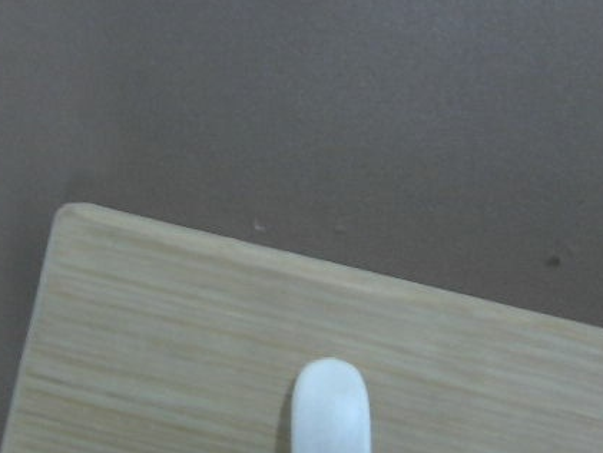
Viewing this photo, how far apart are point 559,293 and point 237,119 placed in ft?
0.307

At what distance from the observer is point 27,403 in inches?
6.07

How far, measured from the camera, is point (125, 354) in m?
0.154

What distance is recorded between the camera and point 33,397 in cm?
15.4

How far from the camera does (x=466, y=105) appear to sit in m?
0.170

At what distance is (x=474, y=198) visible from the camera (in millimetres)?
171

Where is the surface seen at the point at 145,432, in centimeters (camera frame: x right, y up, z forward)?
(-3.7, -4.8, 15.5)

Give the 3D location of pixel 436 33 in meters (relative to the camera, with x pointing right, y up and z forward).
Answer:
(0.034, 0.049, 0.169)

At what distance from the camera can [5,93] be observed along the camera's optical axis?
0.168 meters

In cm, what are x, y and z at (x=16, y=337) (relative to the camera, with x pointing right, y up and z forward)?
(-7.4, -2.9, 17.0)

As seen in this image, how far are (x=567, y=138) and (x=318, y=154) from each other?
2.49 inches

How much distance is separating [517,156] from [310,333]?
70 mm

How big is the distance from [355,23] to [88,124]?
0.073 metres

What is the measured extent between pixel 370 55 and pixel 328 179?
0.033 metres

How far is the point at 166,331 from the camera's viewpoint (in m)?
0.154

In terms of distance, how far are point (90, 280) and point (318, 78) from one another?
0.247 feet

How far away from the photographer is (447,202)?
0.171m

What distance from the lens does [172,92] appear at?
0.168m
